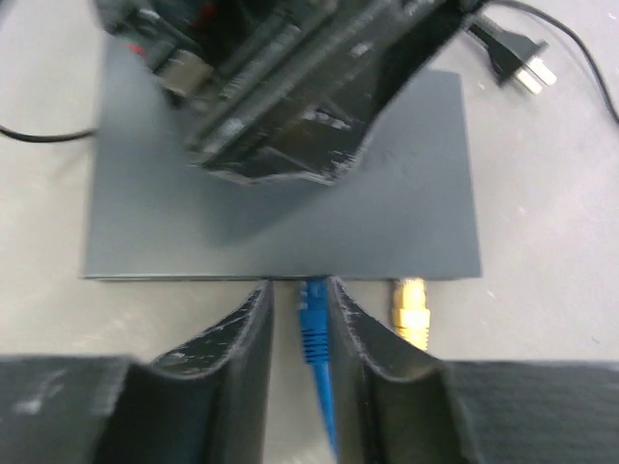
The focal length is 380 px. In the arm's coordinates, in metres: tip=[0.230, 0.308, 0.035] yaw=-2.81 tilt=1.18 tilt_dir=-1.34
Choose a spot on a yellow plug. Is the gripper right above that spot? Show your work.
Yellow plug: at (411, 314)
Where the gripper would land: (294, 290)
Gap right in the picture: about 0.054 m
Gap up in the picture: about -0.009 m
Picture right, in the arm's axes = (cos(yaw), sin(yaw)) = (cos(-2.81), sin(-2.81)) = (-0.946, -0.326)
Picture up, in the arm's axes = (-sin(yaw), cos(yaw)) = (0.326, -0.946)
Move = gap right * picture right + gap up * picture up = 0.054 * (-0.946, -0.326) + (-0.009) * (0.326, -0.946) = (-0.054, -0.009) m
New position = tip + move = (0.230, 0.308) + (-0.054, -0.009) = (0.176, 0.299) m
Length of the move = sqrt((-0.054)^2 + (-0.009)^2) = 0.055 m
Lined up (within 0.02 m)? 0.055 >= 0.02, so no
